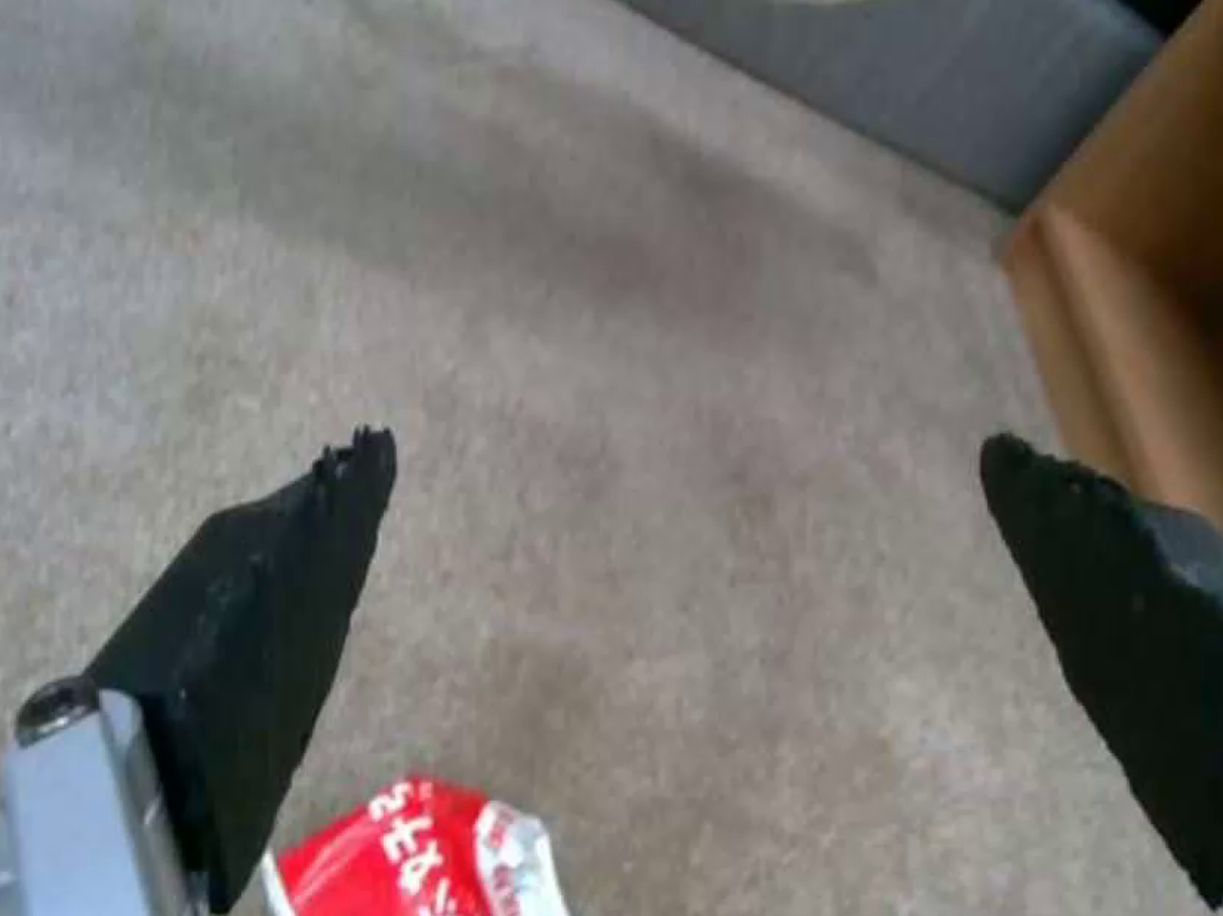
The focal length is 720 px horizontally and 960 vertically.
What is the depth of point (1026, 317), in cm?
74.0
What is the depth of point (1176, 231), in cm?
75.0
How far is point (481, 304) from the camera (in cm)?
44.1
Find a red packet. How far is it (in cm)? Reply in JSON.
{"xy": [412, 873], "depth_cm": 27.6}
